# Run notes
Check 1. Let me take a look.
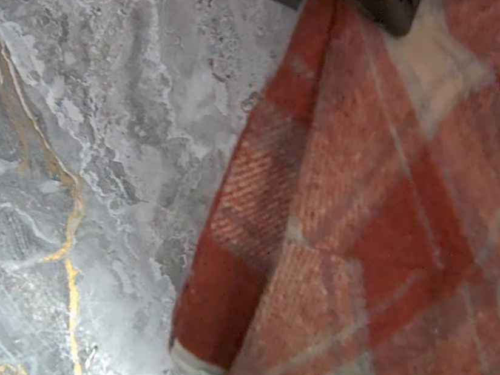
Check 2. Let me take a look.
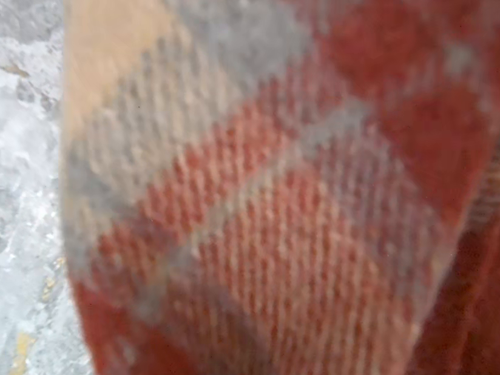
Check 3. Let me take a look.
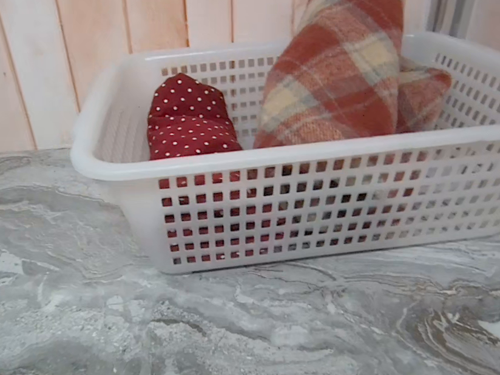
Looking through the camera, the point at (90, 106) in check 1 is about 16.0 centimetres away.
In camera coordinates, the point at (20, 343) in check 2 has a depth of 12.1 centimetres.
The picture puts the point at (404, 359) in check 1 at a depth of 14.3 centimetres.
